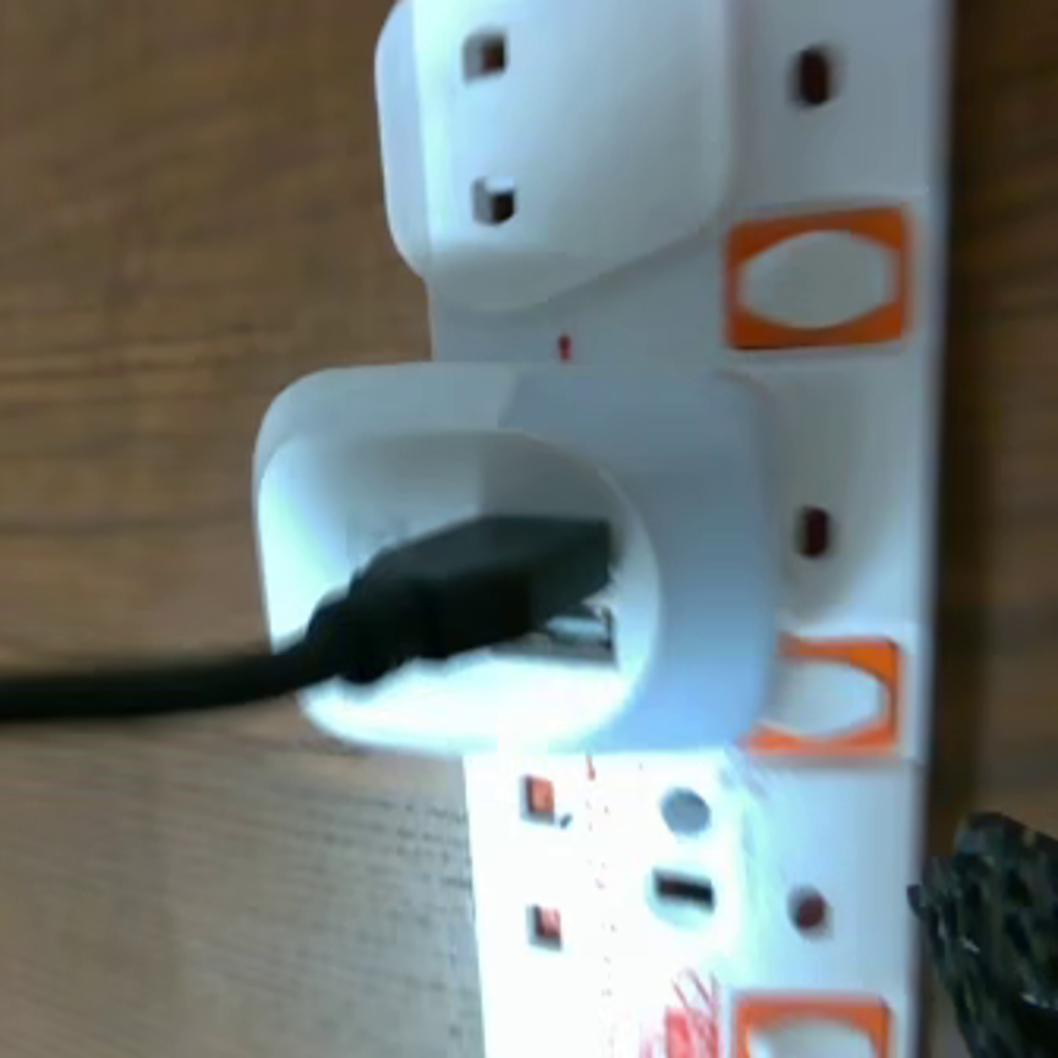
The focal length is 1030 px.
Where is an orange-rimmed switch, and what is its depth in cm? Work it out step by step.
Position in the image: (813, 1040)
Endpoints: (733, 1045), (888, 1051)
Size in pixels = √((888 − 733)² + (1051 − 1045)²) = 155 px
Actual size ≈ 2.2 cm
Distance from the camera = focal length × actual size / size in pixels = 1030 × 2.2 / 155 = 14.6 cm
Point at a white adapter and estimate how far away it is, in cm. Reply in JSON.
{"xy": [420, 445], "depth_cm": 11.8}
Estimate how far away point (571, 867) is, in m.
0.162
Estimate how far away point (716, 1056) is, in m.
0.158
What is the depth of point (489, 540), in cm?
10.2
